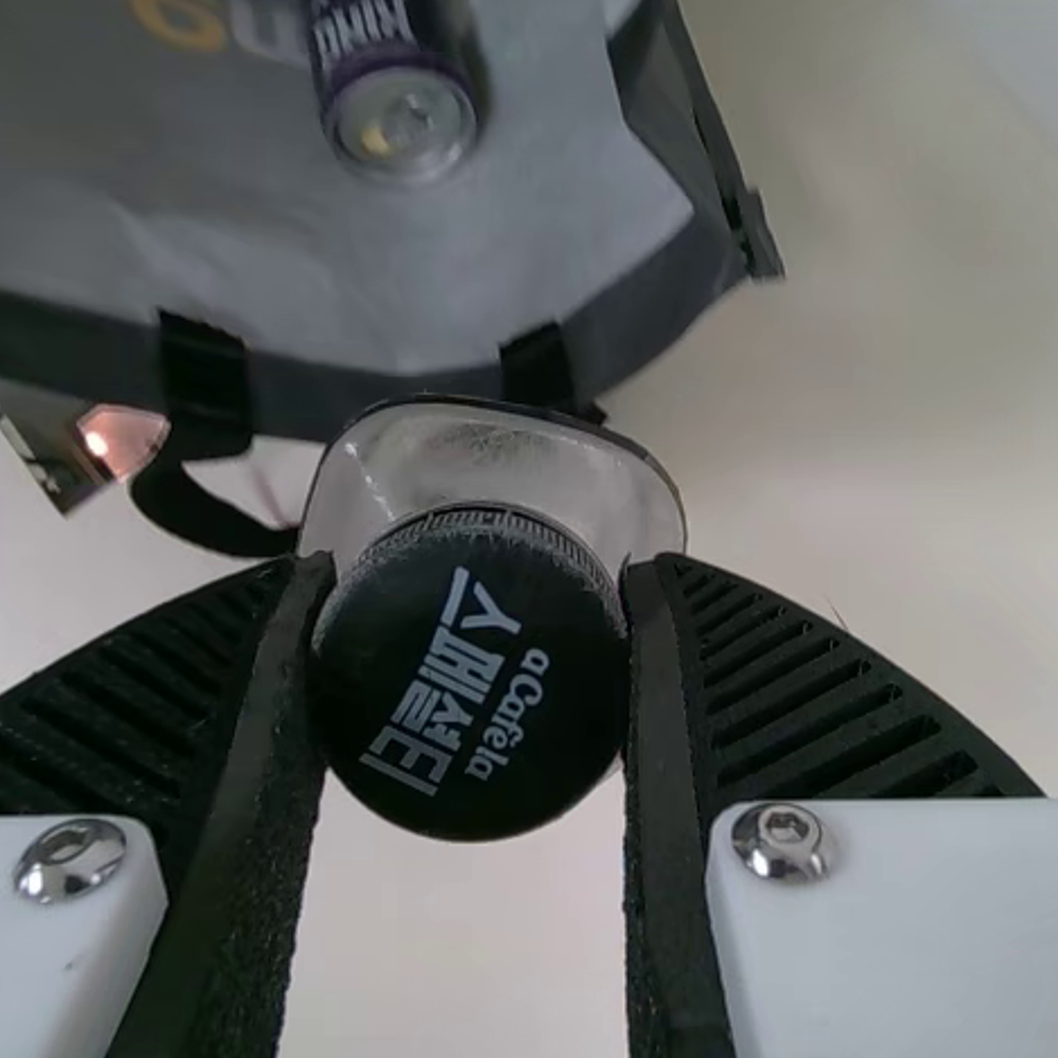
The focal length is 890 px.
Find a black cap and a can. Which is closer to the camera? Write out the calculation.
Black cap: at (468, 680), depth ≈ 10.1 cm
Can: at (389, 48), depth ≈ 29.7 cm
Depths: 10.1 < 29.7
Answer: black cap
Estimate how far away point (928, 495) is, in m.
0.360
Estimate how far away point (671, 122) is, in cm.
19.5
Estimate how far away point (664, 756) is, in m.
0.081
